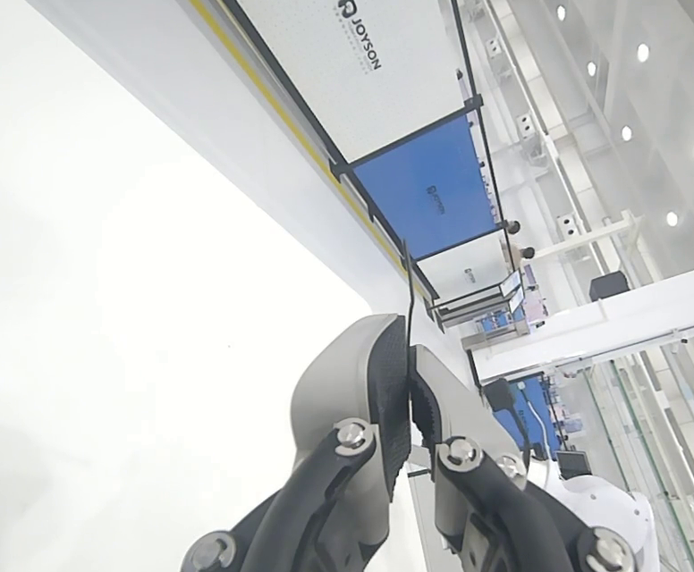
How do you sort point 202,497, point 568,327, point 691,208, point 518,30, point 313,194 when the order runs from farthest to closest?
point 518,30, point 691,208, point 568,327, point 313,194, point 202,497

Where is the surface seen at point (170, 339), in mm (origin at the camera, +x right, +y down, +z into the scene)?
(-144, 47, 355)

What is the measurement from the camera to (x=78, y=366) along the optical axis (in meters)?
0.28

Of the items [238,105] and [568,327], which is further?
[568,327]

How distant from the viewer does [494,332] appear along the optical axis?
4187 mm

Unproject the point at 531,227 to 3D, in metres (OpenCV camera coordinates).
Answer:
(2.575, -0.811, 5.411)

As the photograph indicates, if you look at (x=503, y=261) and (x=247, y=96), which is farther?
(x=503, y=261)

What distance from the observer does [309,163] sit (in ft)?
8.06

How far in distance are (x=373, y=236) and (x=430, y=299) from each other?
130.3cm

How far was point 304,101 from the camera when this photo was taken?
2.48m

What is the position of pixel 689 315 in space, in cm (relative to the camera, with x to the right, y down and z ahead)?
(291.0, 22.9, 300.9)

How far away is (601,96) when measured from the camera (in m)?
5.46

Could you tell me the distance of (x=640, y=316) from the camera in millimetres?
3235

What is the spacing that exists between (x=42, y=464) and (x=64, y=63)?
308mm

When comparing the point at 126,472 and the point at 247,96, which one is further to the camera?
the point at 247,96

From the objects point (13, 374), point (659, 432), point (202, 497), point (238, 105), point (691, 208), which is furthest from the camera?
point (659, 432)

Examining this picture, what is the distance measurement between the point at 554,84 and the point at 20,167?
7.13m

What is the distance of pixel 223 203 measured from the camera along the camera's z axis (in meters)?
0.50

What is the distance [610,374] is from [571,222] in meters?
2.24

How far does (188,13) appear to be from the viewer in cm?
187.9

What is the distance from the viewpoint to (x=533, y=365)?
376.8 centimetres

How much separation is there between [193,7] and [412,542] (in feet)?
7.06

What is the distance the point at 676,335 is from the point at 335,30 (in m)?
3.45
